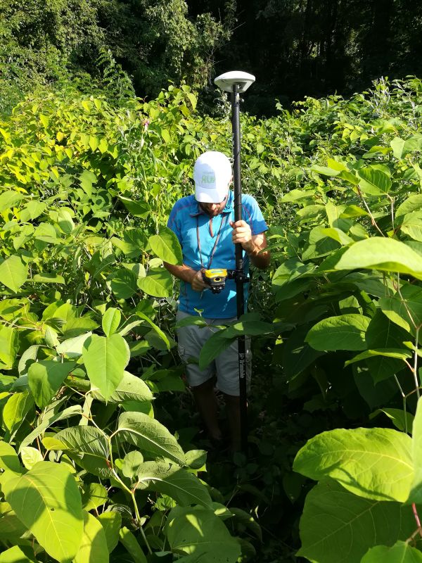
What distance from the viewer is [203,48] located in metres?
18.3

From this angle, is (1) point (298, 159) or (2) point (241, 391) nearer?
(2) point (241, 391)

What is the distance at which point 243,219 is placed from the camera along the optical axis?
2318 mm

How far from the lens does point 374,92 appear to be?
5109mm

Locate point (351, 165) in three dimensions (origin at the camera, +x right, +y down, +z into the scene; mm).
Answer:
(440, -363, 1487)

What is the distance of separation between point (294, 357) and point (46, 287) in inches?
67.7

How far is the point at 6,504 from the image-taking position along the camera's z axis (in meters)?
0.99

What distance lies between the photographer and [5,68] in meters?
13.4

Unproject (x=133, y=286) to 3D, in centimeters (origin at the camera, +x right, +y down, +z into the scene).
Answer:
(-26, 2, 160)

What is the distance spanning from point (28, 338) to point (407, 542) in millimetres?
1186

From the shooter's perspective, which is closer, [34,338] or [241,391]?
[34,338]

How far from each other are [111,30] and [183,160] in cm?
1643

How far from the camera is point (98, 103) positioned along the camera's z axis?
4285 millimetres

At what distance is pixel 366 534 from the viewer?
743mm

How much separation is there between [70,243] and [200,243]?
2.05 feet

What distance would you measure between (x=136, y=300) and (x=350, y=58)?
2170 centimetres

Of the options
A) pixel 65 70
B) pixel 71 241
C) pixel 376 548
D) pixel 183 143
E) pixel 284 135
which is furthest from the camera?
pixel 65 70

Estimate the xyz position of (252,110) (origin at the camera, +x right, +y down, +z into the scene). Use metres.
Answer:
(1.52, -6.31, 17.52)

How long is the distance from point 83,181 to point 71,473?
2878 mm

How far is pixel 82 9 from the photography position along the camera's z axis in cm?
1680

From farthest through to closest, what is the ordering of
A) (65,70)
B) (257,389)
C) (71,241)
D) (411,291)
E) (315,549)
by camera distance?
(65,70) > (257,389) > (71,241) > (411,291) > (315,549)

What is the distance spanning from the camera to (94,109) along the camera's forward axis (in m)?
4.56

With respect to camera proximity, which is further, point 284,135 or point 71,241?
point 284,135
